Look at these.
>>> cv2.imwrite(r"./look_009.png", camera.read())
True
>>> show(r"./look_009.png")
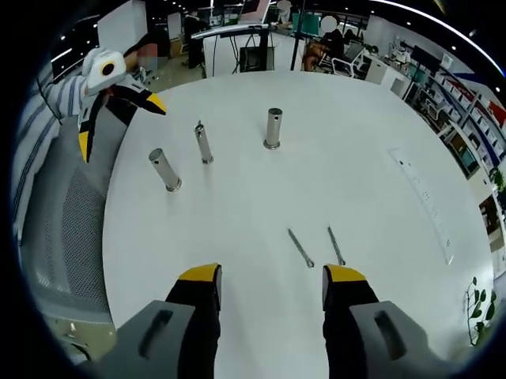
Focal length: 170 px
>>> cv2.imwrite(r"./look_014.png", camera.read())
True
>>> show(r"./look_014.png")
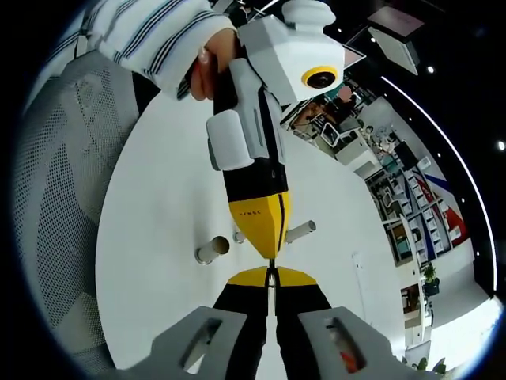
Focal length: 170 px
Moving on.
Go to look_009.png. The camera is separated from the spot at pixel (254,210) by 204 mm.
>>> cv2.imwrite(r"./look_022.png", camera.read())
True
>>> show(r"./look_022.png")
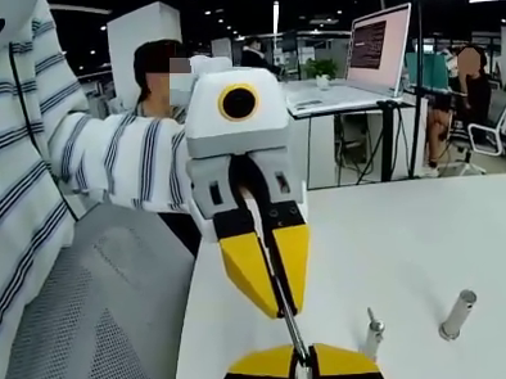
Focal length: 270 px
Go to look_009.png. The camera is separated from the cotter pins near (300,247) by 181 mm.
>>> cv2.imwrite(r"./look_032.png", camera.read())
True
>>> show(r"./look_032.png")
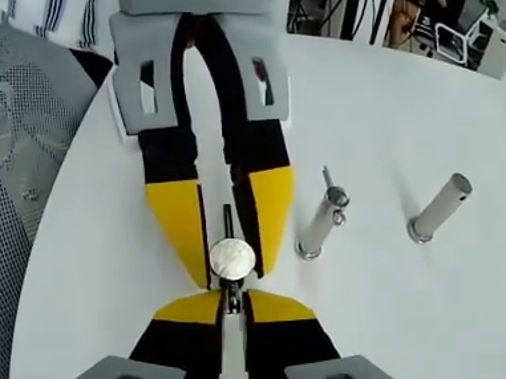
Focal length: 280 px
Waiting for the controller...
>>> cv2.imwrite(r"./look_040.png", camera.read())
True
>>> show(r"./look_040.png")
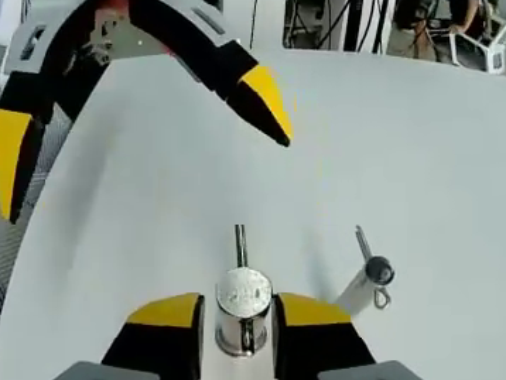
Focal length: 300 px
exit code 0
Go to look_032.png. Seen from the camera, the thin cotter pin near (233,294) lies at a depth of 119 mm.
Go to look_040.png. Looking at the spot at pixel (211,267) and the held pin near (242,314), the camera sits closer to the held pin near (242,314).
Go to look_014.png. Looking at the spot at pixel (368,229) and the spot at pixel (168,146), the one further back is the spot at pixel (368,229).
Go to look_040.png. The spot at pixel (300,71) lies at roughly 365 mm from the camera.
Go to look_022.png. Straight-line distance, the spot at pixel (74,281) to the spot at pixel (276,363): 263 mm.
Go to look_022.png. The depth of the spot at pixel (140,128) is 288 mm.
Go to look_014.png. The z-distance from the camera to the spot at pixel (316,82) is 99 mm.
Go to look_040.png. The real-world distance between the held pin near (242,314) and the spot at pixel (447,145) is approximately 293 mm.
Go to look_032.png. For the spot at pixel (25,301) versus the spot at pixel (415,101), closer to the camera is the spot at pixel (25,301).
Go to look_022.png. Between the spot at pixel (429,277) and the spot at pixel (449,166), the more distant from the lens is the spot at pixel (449,166).
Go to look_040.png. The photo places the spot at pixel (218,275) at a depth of 170 mm.
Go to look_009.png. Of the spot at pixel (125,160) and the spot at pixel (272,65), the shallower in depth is the spot at pixel (125,160).
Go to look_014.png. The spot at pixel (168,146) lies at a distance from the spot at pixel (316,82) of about 254 mm.
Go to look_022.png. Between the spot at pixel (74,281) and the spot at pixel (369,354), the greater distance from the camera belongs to the spot at pixel (74,281).
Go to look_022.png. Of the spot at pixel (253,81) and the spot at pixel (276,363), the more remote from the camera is the spot at pixel (253,81).
